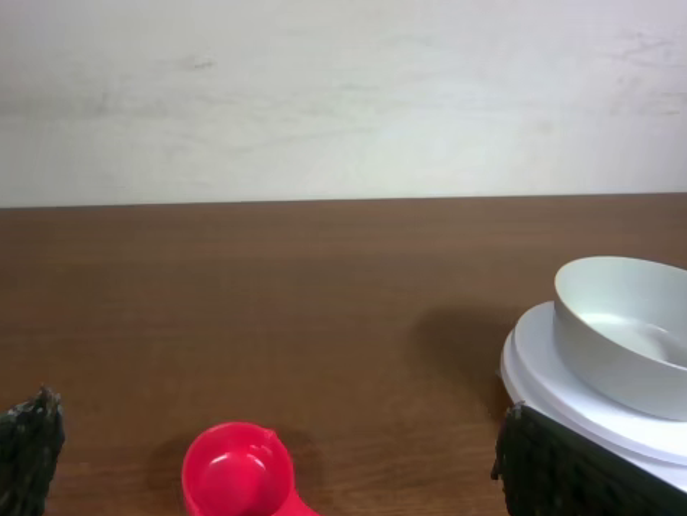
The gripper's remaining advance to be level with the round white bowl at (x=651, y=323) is 206 mm.
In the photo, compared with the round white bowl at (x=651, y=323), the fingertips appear lower.
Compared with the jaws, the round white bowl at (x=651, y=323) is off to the right.
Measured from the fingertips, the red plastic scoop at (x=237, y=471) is 198 mm away.
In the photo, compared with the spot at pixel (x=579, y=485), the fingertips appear higher.
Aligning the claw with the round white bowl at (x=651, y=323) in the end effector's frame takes 258 mm right and 112 mm down.
